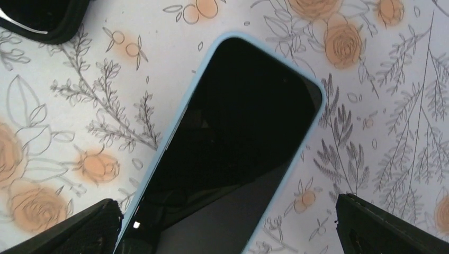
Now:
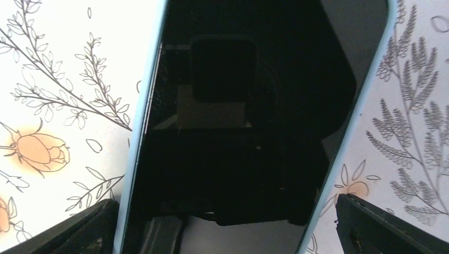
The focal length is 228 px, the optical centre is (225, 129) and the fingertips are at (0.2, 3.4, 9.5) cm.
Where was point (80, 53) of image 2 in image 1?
[138, 103]
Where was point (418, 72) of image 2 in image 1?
[342, 124]
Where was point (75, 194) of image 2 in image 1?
[118, 199]
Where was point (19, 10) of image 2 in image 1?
[103, 76]
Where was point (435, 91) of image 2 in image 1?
[351, 136]
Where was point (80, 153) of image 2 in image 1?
[127, 169]
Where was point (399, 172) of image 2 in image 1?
[333, 185]
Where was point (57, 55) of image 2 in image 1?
[122, 104]
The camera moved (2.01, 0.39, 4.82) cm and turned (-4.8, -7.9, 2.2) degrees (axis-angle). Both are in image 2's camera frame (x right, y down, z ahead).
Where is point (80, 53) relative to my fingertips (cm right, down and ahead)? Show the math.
Same point in image 1: (138, 103)
Lens distortion: small
Corrected for the turn = (138, 103) rotated by (4.8, 7.9, -2.2) degrees = (170, 88)
Parallax in x = 170 - 80 = 90 px
Pixels from centre = 170 - 225 = -55 px
Depth = (focal length * move right - pixels from centre * move ahead) / parallax = (228 * 2.01 - (-55) * 4.82) / 90 = (458.28 - (-265.1)) / 90 = 723.38 / 90 = 8.0 cm
Right of the camera = (x - centre x) * depth / focal length = (80 - 225) * 8.0 / 228 = -5.1 cm
Down from the camera = (y - centre y) * depth / focal length = (53 - 129) * 8.0 / 228 = -2.7 cm
Offset = (right, down, depth) - fingertips = (-5.1, -2.7, 8.0) - (0.2, 3.4, 9.5) = (-5.3, -6.1, -1.5) cm
Between the fingers? no
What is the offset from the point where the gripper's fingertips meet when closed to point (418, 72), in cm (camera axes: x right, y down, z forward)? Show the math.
Same point in image 1: (342, 124)
Lens distortion: small
Corrected for the turn = (342, 124) rotated by (4.8, 7.9, -2.2) degrees = (385, 98)
Parallax in x = 385 - 418 = -33 px
Pixels from centre = 385 - 225 = 160 px
Depth = (focal length * move right - pixels from centre * move ahead) / parallax = (228 * 2.01 - 160 * 4.82) / (-33) = (458.28 - 771.2) / (-33) = -312.92 / (-33) = 9.5 cm
Right of the camera = (x - centre x) * depth / focal length = (418 - 225) * 9.5 / 228 = 8.0 cm
Down from the camera = (y - centre y) * depth / focal length = (72 - 129) * 9.5 / 228 = -2.4 cm
Offset = (right, down, depth) - fingertips = (8.0, -2.4, 9.5) - (0.2, 3.4, 9.5) = (7.8, -5.8, 0.0) cm
Between the fingers? no
